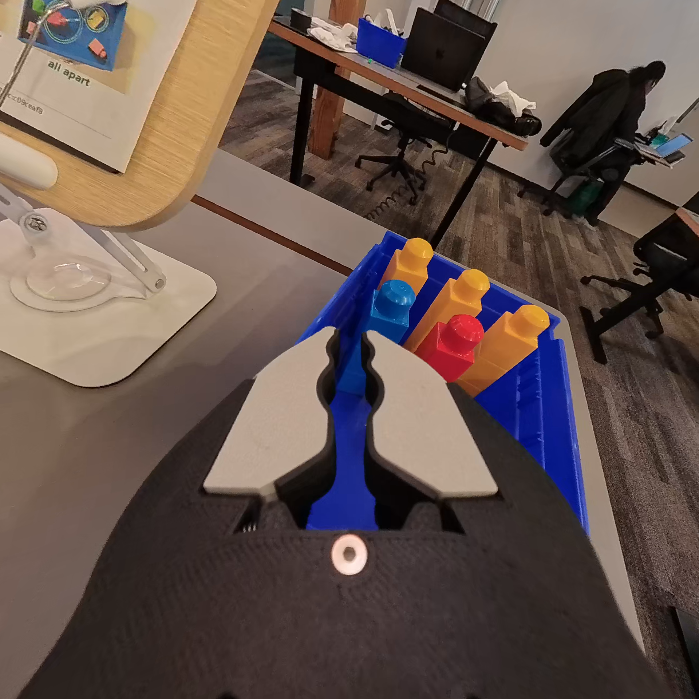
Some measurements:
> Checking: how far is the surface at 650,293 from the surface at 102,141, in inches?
around 98.9 in
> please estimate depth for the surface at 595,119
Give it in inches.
around 107.5 in
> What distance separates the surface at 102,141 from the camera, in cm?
around 13.9 cm
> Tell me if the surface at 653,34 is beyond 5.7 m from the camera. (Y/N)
N
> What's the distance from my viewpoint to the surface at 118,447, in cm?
around 22.4 cm
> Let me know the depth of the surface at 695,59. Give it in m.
around 2.733 m
